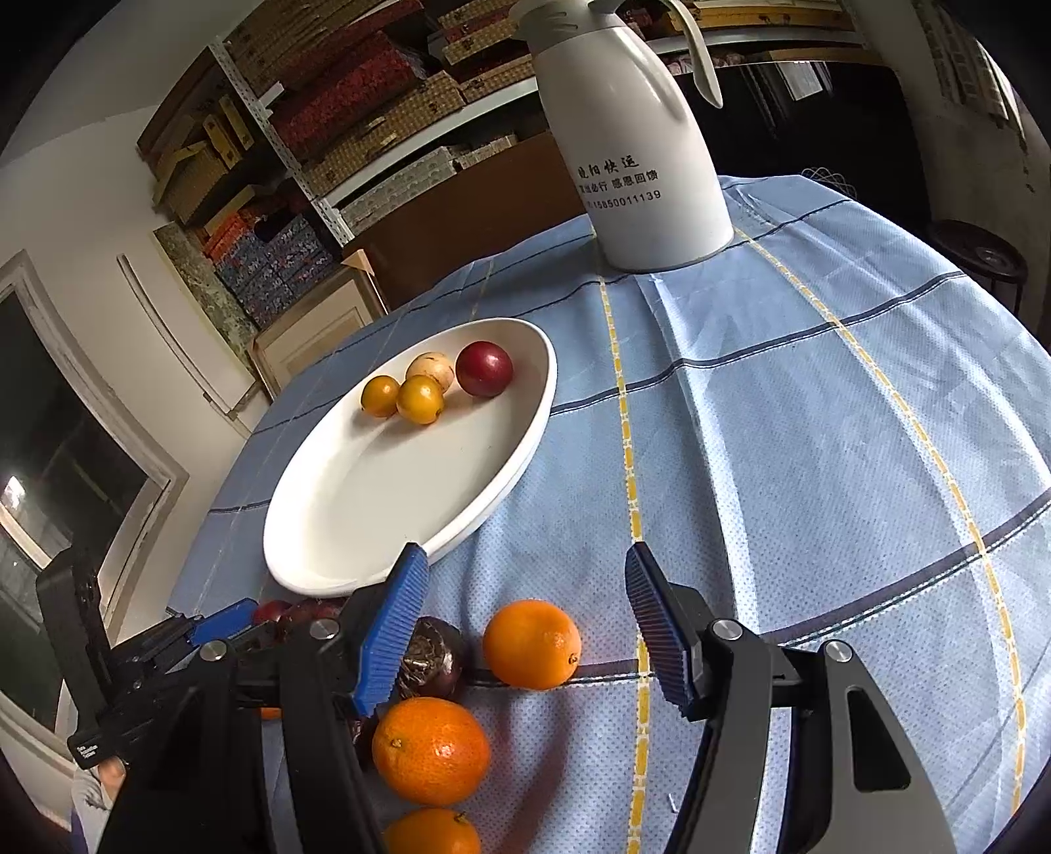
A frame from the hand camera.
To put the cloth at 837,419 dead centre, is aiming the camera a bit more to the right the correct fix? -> yes
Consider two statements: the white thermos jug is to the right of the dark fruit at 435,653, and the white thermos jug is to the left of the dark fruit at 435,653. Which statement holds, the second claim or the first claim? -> the first claim
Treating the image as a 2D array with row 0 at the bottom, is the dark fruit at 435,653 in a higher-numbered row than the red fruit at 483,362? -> no
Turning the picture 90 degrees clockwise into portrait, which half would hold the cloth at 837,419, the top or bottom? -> bottom
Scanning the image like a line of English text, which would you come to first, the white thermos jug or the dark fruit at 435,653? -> the dark fruit
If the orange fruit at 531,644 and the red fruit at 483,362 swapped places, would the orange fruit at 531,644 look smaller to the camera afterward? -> yes
